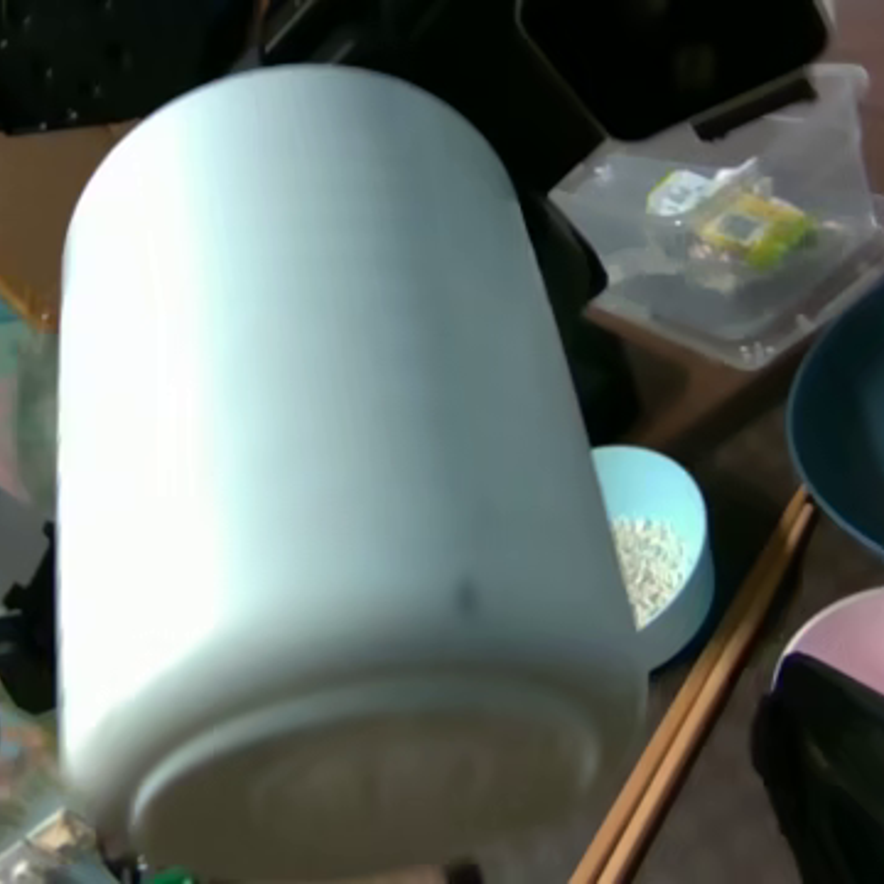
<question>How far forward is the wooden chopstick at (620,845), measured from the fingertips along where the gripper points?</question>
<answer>14.9 centimetres</answer>
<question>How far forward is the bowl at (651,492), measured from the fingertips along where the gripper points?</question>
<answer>26.4 centimetres</answer>
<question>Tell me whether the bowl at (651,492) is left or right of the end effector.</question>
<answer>right</answer>
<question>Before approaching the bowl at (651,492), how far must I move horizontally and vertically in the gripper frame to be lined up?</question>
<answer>right: 13.6 centimetres and down: 11.0 centimetres</answer>
